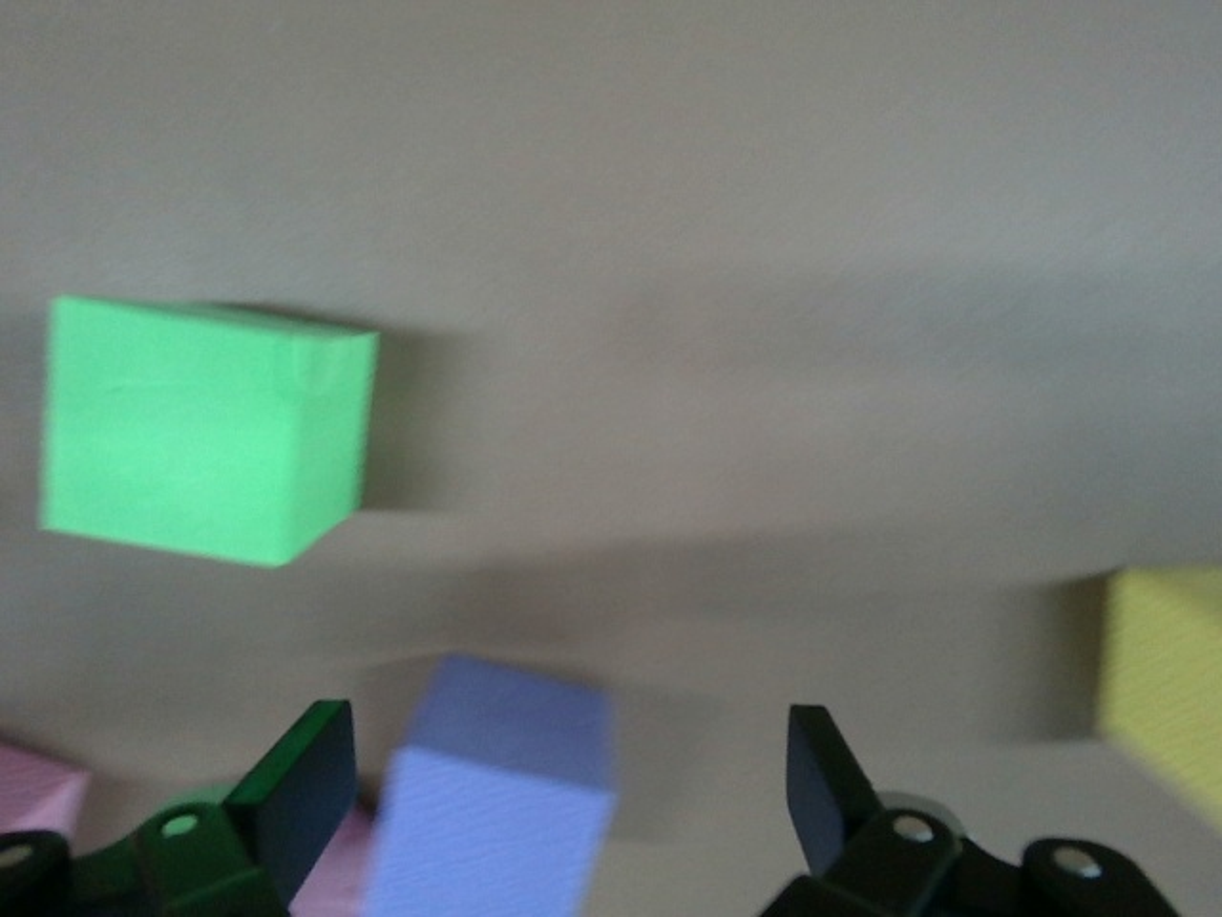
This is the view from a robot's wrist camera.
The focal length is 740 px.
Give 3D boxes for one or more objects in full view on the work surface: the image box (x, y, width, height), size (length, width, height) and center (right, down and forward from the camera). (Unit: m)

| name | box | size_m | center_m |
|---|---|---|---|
| green cube | [40, 296, 338, 269] | [0.066, 0.062, 0.059] | [-0.109, -0.012, 0.213] |

